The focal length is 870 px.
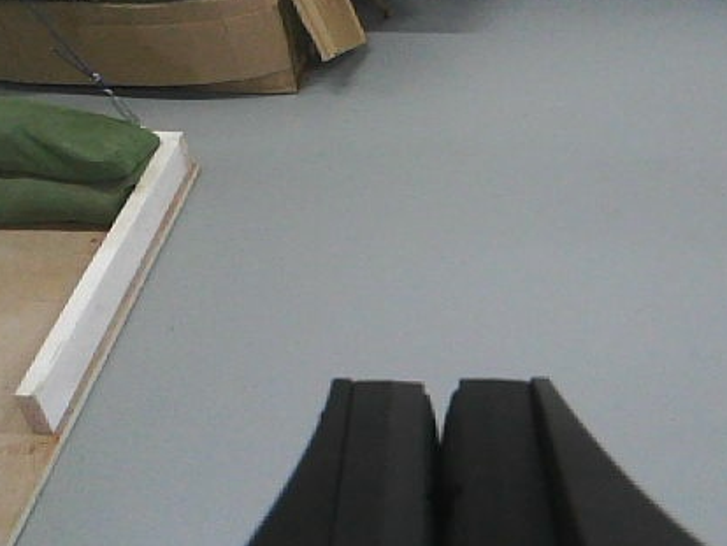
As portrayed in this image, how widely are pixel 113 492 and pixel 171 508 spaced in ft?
0.284

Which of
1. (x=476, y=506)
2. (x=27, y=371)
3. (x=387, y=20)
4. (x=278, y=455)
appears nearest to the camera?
(x=476, y=506)

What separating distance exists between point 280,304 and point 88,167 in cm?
41.6

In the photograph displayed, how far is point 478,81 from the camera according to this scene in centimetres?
198.6

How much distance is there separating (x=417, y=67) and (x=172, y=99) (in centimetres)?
57.0

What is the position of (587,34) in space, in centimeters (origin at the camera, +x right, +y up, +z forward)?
(56.3, 60.2, 212.7)

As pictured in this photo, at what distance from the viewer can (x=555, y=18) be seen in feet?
7.239

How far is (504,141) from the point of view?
5.865ft

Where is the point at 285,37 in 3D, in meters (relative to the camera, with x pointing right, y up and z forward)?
(-0.173, 0.521, 1.918)

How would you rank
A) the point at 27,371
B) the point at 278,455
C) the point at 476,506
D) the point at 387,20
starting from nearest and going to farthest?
1. the point at 476,506
2. the point at 278,455
3. the point at 27,371
4. the point at 387,20

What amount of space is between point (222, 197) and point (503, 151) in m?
0.568

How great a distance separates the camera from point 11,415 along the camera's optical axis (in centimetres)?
131.5

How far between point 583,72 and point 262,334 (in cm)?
104.7

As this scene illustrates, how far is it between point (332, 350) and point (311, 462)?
4.148 feet

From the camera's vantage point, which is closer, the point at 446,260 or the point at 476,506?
the point at 476,506

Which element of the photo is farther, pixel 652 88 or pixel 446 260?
pixel 652 88

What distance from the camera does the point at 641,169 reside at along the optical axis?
1.673 m

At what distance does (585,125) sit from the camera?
1.807 metres

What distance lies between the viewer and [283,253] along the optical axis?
1562 millimetres

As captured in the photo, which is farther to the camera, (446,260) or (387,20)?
(387,20)

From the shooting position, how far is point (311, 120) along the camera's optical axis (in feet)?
6.241

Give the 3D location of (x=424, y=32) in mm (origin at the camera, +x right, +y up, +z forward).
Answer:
(153, 617, 2193)

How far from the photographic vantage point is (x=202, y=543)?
1.143 m
